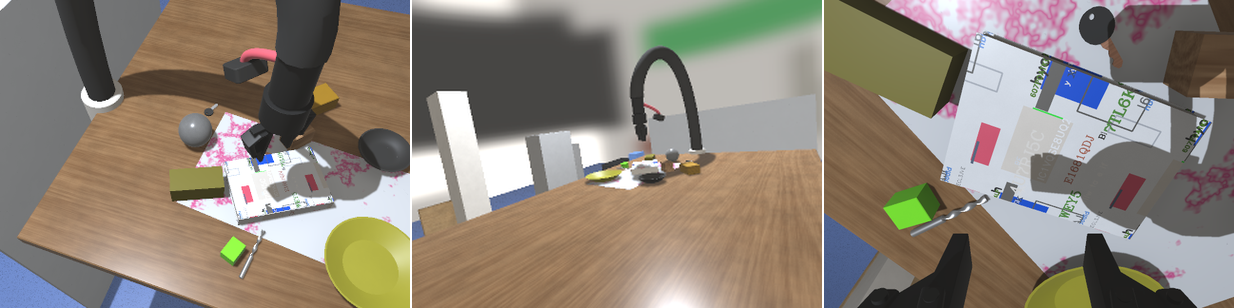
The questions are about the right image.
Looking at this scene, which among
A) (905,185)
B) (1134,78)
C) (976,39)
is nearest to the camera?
(976,39)

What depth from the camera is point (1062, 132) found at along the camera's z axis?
20.3 cm

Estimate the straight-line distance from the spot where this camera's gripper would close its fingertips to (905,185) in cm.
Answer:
18.9

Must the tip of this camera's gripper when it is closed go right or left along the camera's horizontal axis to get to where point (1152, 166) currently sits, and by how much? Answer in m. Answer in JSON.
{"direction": "right", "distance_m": 0.095}

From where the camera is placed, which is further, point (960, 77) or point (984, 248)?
point (984, 248)

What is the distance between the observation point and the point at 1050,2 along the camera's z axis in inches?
7.43

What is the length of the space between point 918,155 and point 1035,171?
10.7cm

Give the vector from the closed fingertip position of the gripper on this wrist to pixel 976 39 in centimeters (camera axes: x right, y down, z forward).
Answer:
(-3.3, -11.2, 6.5)

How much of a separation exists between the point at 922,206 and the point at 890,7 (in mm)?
155

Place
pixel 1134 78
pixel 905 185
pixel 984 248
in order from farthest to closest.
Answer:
1. pixel 984 248
2. pixel 905 185
3. pixel 1134 78

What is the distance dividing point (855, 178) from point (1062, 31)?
225 mm

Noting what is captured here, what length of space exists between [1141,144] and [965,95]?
13.2 cm

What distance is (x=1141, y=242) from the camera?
0.281 m

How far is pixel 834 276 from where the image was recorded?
167.2 cm

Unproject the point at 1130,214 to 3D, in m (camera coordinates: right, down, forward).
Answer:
(0.085, 0.051, 0.234)

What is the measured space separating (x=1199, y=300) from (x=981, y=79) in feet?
1.100

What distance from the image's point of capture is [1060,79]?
186 mm

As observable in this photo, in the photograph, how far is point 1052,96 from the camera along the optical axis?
7.54 inches

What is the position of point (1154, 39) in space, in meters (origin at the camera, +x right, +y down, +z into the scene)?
(0.089, -0.081, 0.196)

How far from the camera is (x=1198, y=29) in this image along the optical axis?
192 mm

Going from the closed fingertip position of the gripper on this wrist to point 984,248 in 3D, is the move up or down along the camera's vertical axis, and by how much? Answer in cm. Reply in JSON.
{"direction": "down", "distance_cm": 6.1}

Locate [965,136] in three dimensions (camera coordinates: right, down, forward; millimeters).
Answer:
(-48, -13, 208)

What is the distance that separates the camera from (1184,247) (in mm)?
281

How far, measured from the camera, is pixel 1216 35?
0.158 m

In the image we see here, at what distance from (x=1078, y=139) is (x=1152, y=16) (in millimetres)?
96

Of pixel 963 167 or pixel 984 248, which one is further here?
pixel 984 248
